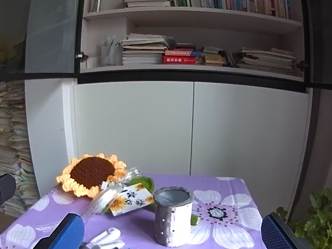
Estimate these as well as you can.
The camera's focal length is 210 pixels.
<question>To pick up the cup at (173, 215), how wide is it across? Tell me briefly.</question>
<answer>roughly 65 mm</answer>
